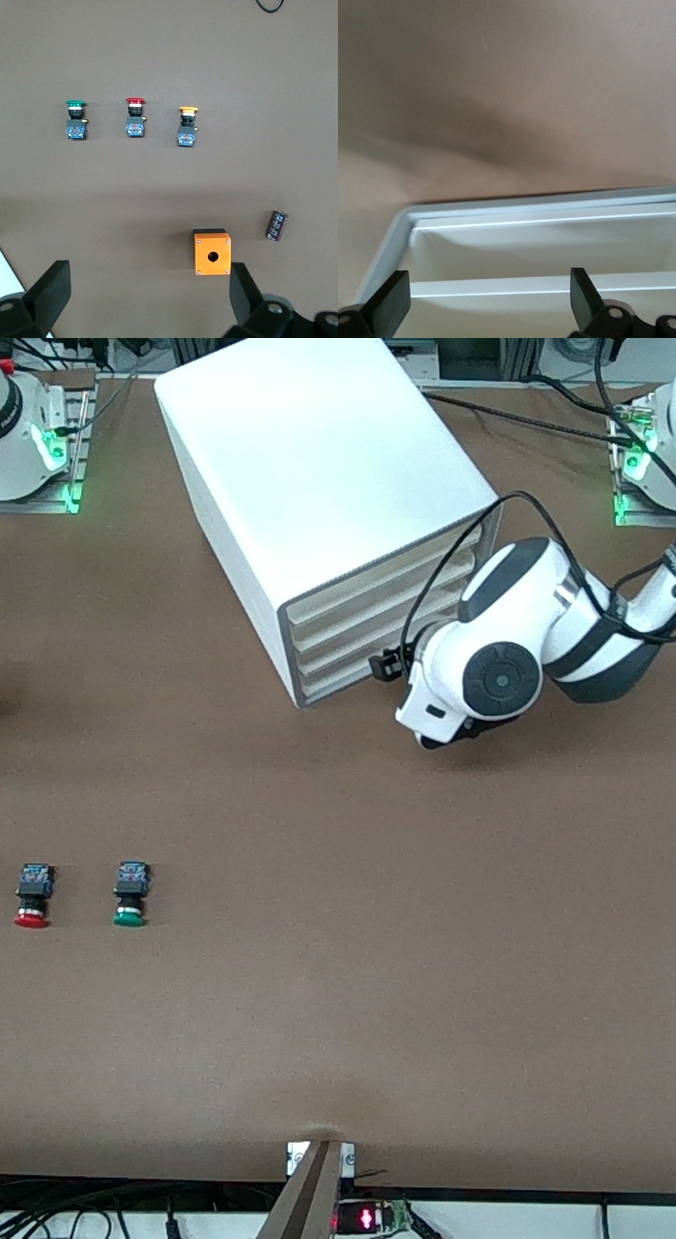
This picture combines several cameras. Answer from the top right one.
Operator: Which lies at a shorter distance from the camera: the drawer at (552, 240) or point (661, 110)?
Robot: point (661, 110)
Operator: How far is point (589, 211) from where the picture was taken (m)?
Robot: 0.237
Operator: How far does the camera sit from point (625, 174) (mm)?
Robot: 231
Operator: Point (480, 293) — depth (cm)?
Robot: 19.9
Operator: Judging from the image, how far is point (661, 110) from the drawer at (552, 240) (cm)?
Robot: 13.8
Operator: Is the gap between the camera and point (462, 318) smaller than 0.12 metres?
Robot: no
